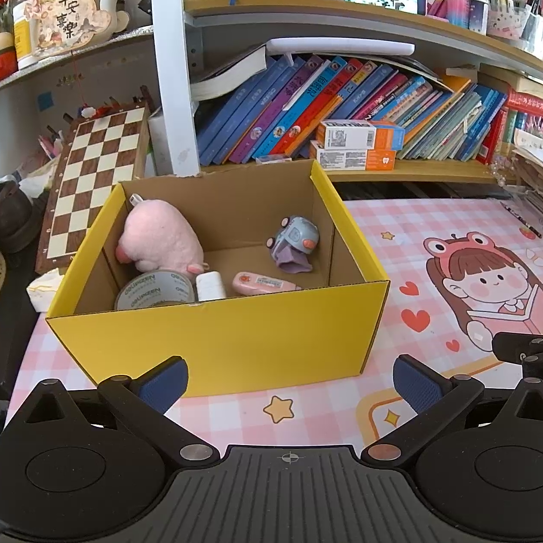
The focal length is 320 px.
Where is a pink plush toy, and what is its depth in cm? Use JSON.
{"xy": [160, 236], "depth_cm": 30.6}
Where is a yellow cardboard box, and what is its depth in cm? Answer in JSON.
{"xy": [222, 341], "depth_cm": 21.4}
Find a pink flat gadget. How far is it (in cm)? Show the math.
Position in the image: (263, 283)
Opposite edges: (232, 283), (292, 283)
Span in the image = 292 - 232 = 60 px
Real span ≈ 6.5 cm
Distance = focal length * real span / span in the image = 320 * 6.5 / 60 = 34.7 cm
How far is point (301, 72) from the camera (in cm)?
45.1
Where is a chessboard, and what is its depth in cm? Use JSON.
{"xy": [97, 173], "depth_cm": 38.1}
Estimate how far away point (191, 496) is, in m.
0.046
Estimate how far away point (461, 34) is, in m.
0.357
